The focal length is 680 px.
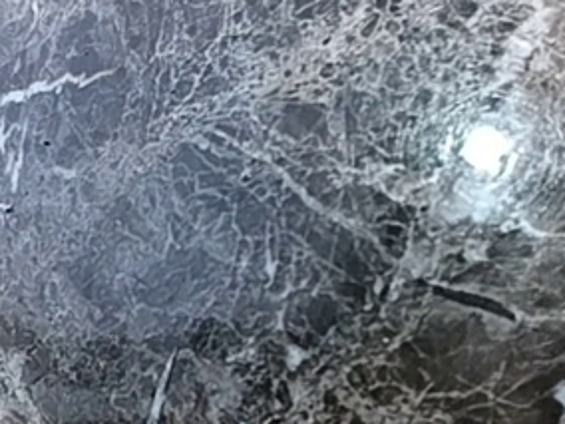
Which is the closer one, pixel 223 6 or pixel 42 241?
pixel 223 6

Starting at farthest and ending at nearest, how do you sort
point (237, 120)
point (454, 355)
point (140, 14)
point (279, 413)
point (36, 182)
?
point (36, 182) > point (140, 14) > point (237, 120) > point (279, 413) > point (454, 355)

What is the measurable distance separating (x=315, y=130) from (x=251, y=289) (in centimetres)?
3.9

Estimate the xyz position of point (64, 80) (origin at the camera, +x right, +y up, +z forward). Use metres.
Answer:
(-0.080, 0.048, 0.239)

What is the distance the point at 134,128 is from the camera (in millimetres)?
200

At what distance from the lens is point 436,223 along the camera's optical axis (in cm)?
12.5

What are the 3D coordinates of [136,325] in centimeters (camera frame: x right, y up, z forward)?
(-4.1, -3.1, 18.4)

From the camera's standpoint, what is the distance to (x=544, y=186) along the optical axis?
111mm

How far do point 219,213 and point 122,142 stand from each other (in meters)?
0.054

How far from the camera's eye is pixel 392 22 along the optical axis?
0.460 ft

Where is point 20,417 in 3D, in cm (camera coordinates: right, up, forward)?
(-9.6, -7.2, 22.8)

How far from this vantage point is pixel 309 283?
14.4 centimetres

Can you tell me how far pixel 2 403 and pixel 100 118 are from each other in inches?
4.49

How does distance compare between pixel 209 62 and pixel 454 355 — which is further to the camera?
pixel 209 62

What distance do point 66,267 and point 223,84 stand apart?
8.5 cm

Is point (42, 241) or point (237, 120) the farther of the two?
point (42, 241)

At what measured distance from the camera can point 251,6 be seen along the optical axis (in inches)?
6.81

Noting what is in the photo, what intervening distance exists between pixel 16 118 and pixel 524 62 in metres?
0.211

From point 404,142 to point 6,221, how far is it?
18.0 cm

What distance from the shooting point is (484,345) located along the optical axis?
0.374ft

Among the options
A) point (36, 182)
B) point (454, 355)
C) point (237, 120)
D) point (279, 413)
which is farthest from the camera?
point (36, 182)

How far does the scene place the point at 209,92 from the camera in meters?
0.178

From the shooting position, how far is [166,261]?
17.9 cm
